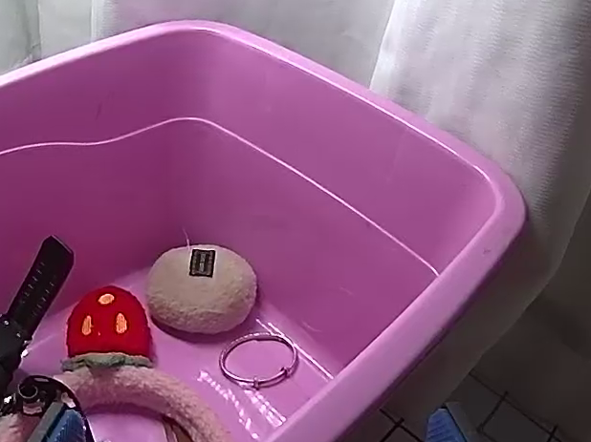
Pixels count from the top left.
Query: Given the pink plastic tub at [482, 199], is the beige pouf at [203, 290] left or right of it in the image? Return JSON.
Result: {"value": "left"}
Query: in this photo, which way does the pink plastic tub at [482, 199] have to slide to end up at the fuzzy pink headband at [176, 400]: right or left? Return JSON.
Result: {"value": "left"}
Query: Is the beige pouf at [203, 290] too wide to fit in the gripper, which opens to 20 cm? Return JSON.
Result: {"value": false}
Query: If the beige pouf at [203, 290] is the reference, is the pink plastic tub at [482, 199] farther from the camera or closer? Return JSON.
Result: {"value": "closer"}
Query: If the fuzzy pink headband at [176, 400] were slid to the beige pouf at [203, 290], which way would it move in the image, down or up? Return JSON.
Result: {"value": "up"}
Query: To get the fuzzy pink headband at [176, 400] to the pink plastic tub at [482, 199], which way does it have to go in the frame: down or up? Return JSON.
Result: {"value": "up"}
